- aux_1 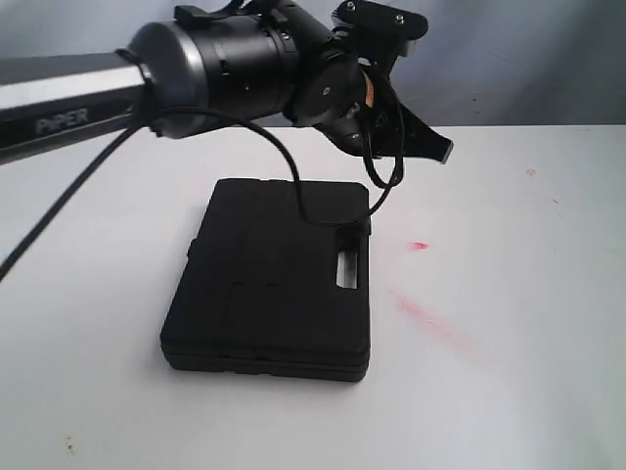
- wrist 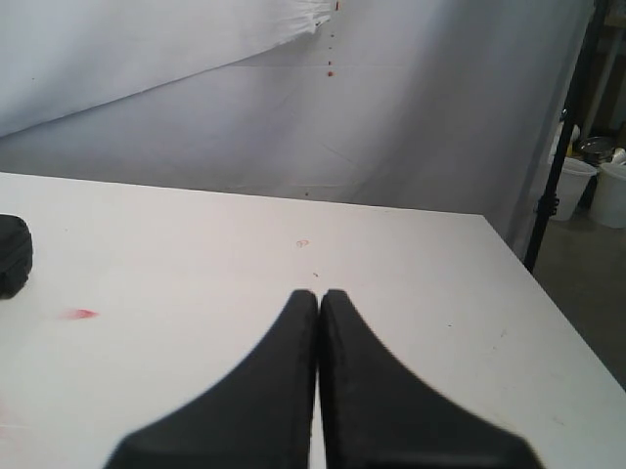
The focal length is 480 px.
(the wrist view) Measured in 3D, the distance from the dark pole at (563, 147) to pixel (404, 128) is 0.306 m.
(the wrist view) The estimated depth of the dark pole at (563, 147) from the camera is 0.944 m.
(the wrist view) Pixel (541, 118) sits 0.968 m from the camera.
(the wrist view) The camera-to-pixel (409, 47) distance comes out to 0.903 m.
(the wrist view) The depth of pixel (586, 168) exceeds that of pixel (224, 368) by 2.165 m.
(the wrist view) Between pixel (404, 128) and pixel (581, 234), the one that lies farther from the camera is pixel (581, 234).
